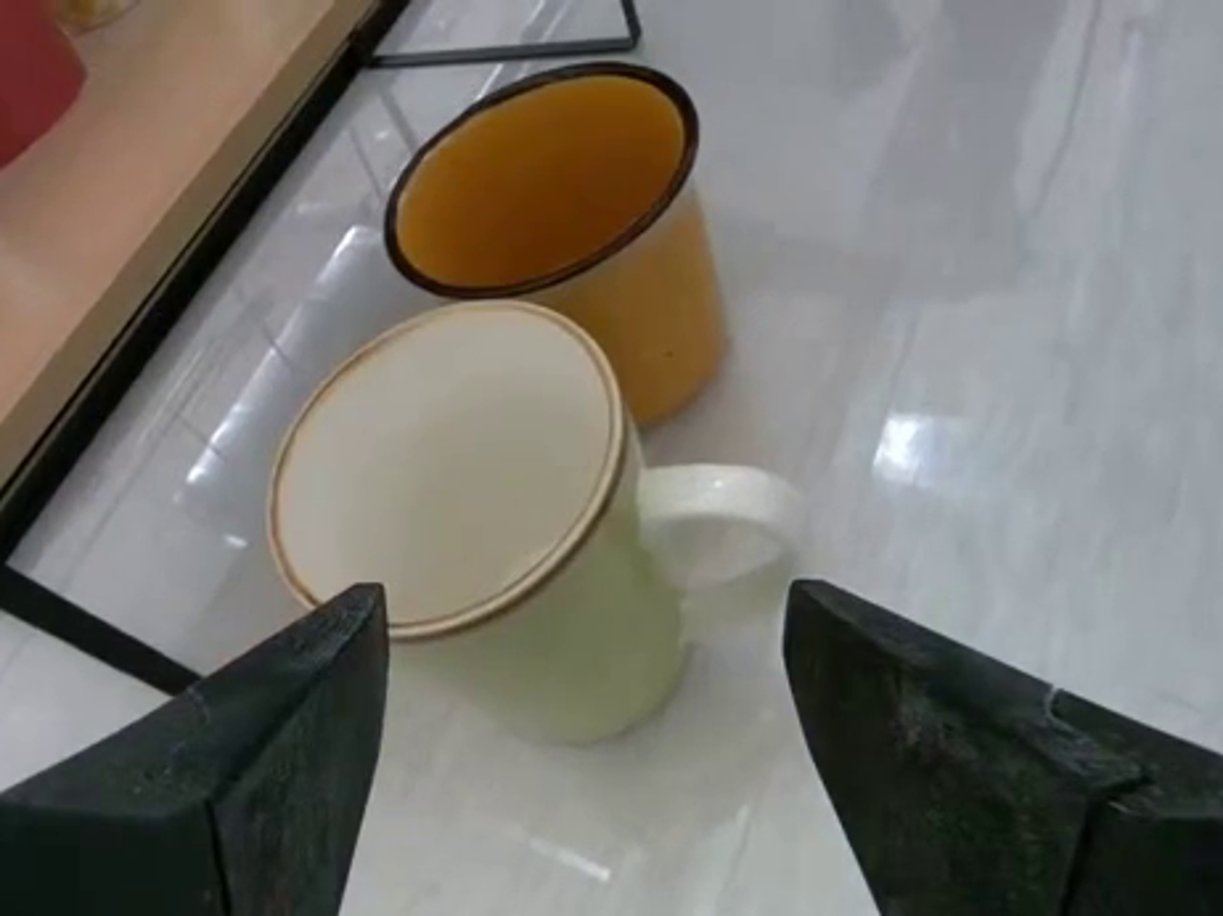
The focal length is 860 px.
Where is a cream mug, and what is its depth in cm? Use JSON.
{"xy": [451, 477], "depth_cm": 20.9}
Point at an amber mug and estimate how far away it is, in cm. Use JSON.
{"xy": [557, 199], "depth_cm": 34.9}
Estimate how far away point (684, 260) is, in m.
0.285
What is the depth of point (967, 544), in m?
0.271
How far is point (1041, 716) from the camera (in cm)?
7.0
